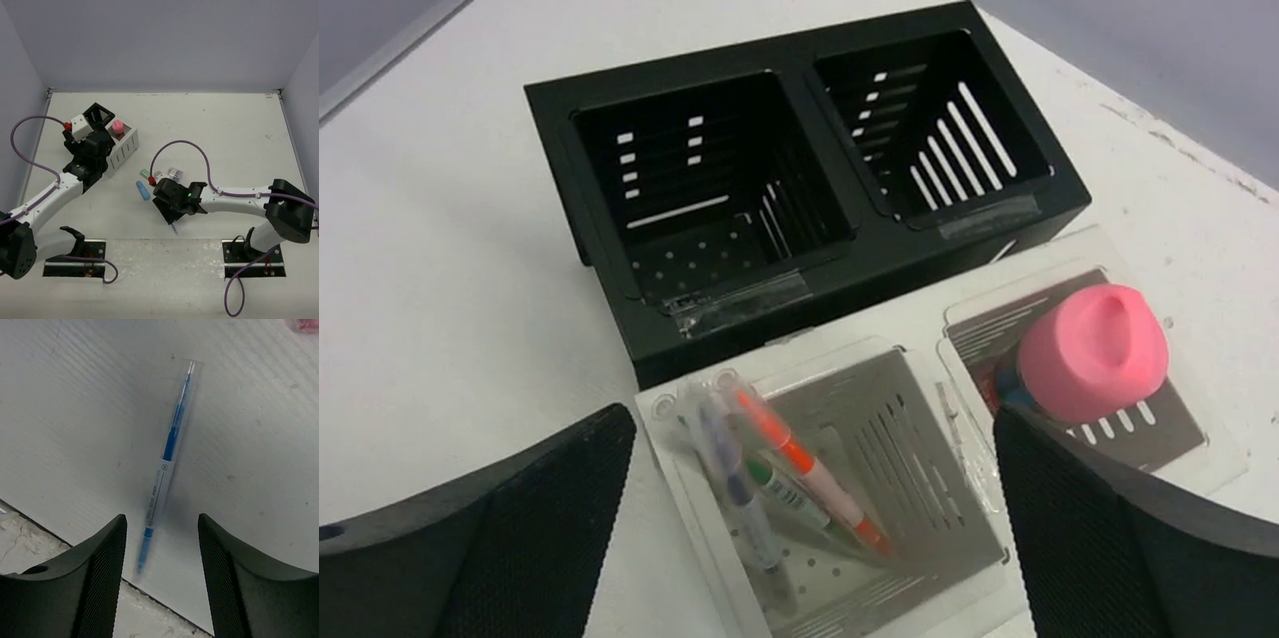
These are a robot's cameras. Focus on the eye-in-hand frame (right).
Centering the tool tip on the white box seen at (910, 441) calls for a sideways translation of 3.4cm right.
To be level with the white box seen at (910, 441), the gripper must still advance 4.4cm.
